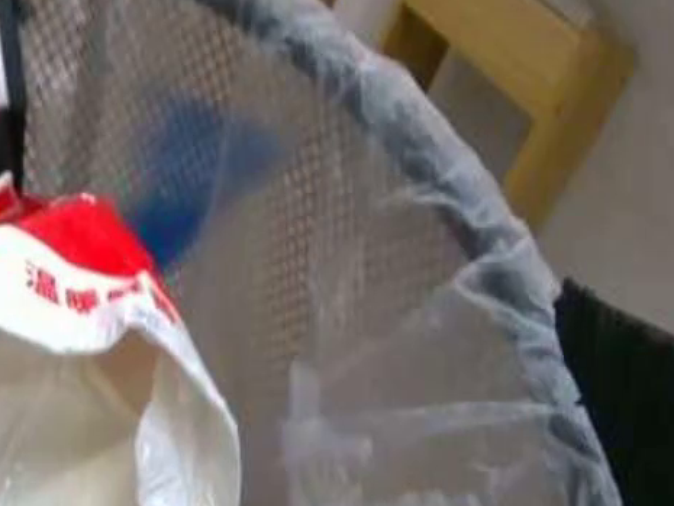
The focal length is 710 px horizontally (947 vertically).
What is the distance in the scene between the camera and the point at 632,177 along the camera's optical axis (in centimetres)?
145.9

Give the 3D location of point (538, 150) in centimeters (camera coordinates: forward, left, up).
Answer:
(132.6, -34.3, 13.2)

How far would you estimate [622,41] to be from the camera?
1.407 m

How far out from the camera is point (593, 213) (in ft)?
4.909

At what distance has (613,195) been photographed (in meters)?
1.478

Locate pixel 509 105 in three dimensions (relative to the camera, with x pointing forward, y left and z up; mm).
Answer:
(1581, -350, 229)

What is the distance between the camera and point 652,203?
1.437 metres

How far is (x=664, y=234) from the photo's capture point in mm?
1422

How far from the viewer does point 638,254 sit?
4.748 feet

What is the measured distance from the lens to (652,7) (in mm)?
1451

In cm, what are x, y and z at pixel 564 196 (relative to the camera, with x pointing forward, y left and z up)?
(153.1, -44.8, 8.2)

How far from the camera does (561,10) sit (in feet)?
4.195
